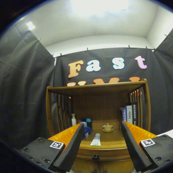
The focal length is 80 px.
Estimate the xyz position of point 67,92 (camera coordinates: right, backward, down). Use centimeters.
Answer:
(-12.8, -54.4, 4.1)

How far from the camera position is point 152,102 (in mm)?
879

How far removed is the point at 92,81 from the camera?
48.35 inches

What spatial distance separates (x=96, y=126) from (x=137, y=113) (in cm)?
40.8

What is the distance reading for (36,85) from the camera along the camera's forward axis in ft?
3.325

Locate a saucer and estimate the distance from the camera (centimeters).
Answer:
(108, 131), 54.7 centimeters

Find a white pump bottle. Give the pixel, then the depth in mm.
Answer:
(74, 120), 684 mm

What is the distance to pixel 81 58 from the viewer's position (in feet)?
4.666

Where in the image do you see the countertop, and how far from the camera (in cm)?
(112, 142), 36.8 cm

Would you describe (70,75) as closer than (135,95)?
No

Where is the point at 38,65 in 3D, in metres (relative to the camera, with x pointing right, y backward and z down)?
(-0.771, -1.074, -0.379)

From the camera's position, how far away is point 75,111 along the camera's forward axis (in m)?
0.758

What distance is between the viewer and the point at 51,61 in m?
1.436

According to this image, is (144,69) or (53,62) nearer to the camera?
(144,69)

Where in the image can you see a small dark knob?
[96,157]

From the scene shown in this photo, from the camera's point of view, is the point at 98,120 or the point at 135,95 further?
the point at 98,120

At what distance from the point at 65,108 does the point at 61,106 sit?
0.224 feet

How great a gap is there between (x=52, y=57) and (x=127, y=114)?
1649 mm

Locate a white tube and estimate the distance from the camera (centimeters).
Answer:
(96, 139), 40.4 centimeters

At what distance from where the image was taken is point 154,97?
0.888 meters

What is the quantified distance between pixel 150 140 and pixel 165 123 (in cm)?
139.4

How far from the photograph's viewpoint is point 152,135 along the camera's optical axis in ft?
0.198
